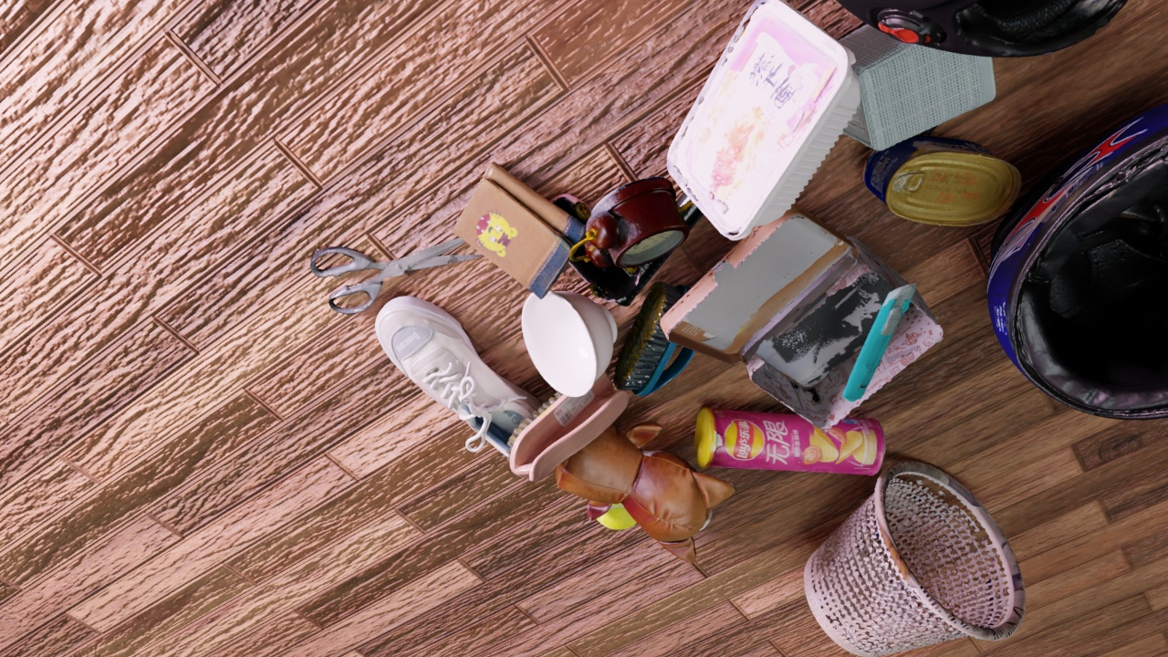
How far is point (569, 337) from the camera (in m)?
0.850
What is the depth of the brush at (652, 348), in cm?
90.8
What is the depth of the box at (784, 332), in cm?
86.1
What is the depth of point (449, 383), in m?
0.867
